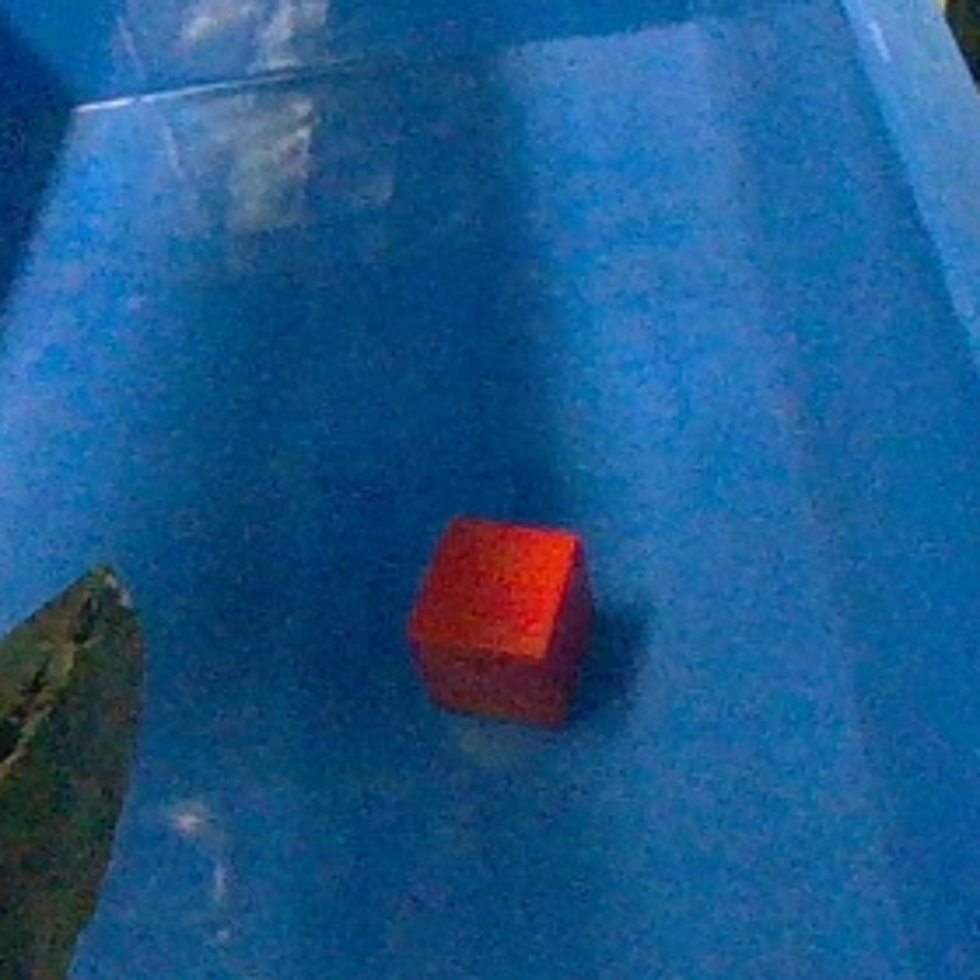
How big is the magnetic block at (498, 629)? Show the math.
Actual span ≈ 4.9 cm
Opposite edges: (486, 715), (514, 524)
Span in the image = √((514 − 486)² + (715 − 524)²) = 193 px
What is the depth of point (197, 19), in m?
0.560
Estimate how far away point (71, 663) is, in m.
0.085
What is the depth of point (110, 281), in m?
0.505
